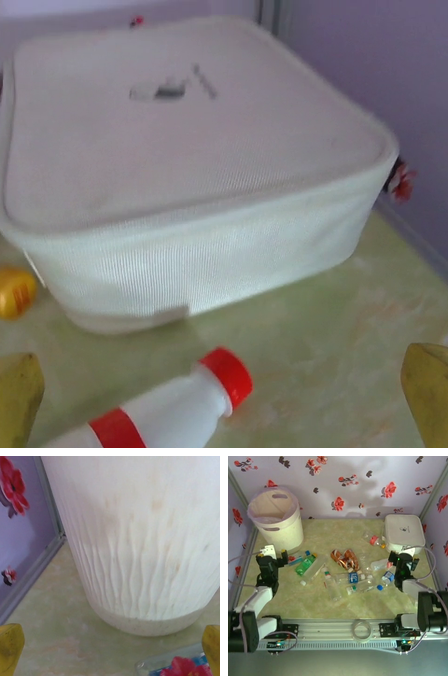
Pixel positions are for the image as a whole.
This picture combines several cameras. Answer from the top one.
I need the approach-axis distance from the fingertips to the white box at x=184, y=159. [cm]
about 12.4 centimetres
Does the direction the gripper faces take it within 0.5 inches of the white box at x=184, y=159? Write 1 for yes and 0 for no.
0
